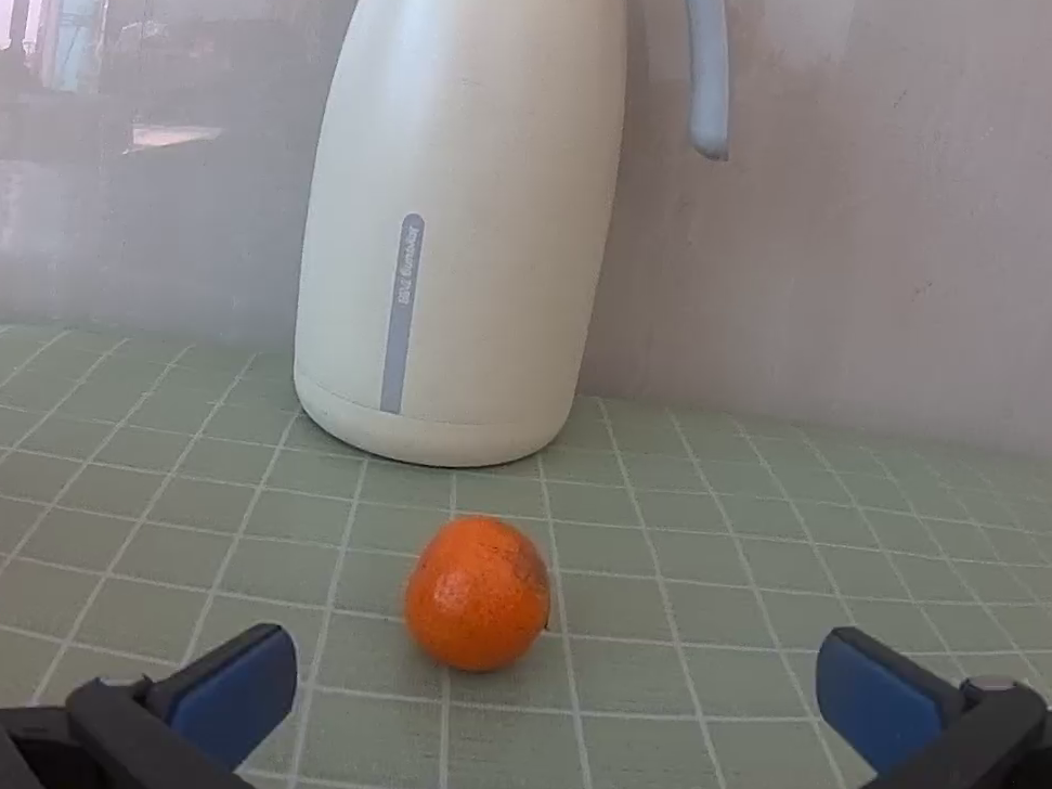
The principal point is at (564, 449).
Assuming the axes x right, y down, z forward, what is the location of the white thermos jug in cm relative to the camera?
-3.4, -10.0, 28.0

